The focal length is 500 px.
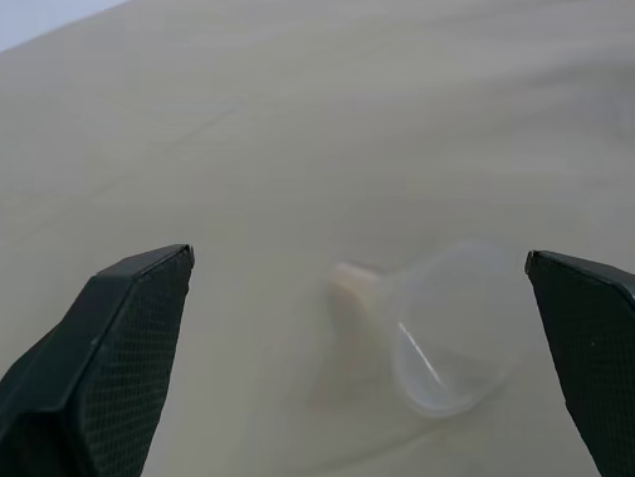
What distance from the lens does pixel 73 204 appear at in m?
0.305

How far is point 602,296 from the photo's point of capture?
2.95 inches

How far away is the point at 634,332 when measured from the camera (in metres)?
0.067

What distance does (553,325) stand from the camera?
0.298 ft

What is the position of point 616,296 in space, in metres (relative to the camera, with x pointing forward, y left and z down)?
(0.071, -0.044, 0.009)

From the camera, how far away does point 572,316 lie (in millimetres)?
84

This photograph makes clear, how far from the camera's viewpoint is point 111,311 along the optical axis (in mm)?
67

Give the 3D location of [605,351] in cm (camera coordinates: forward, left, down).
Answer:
(7.4, -4.4, 1.7)

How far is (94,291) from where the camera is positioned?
0.234 feet

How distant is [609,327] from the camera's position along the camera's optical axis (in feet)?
0.240

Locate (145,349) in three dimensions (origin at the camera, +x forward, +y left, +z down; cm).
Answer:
(7.5, 2.6, 1.7)

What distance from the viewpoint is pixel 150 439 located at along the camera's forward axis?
7.9 centimetres

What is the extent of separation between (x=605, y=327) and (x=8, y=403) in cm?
8.1
